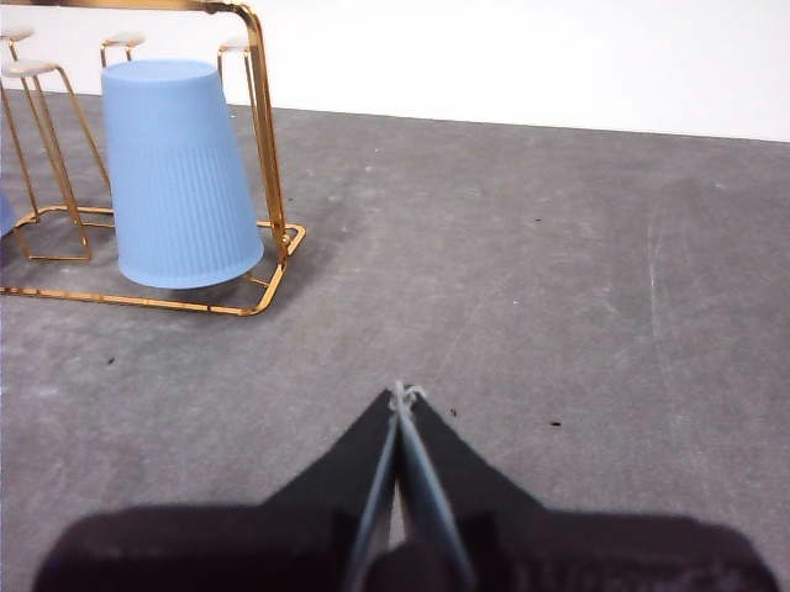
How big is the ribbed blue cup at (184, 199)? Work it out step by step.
Real span ≈ 11.9 cm
Edges: (169, 59), (194, 286)
Apparent span = √((194 - 169)² + (286 - 59)²) = 228 px
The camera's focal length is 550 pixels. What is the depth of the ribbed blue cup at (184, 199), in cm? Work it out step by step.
Depth = focal length · real span / apparent span = 550 · 11.9 / 228 = 28.7 cm
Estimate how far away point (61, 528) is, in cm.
23.0
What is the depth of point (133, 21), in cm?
72.9
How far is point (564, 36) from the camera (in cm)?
66.3
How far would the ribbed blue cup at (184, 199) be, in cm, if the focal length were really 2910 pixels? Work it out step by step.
Depth = focal length · real span / apparent span = 2910 · 11.9 / 228 = 151.9 cm
